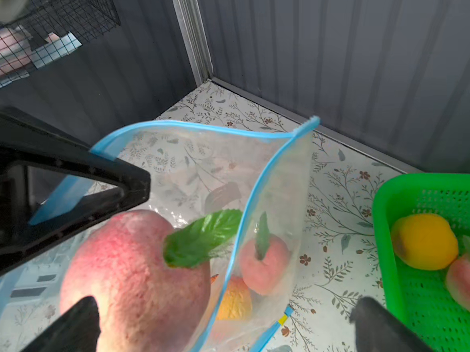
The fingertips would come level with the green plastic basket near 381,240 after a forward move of 7.5 in.
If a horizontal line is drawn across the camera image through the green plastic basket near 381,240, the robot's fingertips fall below it.
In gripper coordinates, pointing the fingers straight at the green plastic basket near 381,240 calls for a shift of 7.2 in to the right and 5.5 in down.
